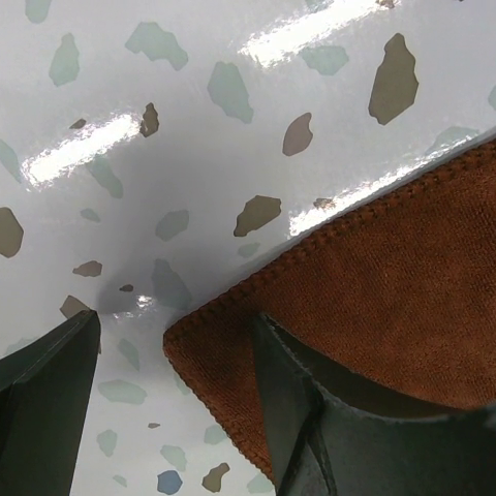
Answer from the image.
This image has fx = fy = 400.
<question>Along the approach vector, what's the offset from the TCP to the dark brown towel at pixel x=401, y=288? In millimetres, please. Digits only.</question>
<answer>6</answer>
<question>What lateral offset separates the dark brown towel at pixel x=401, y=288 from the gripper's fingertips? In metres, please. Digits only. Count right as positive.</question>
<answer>0.083</answer>
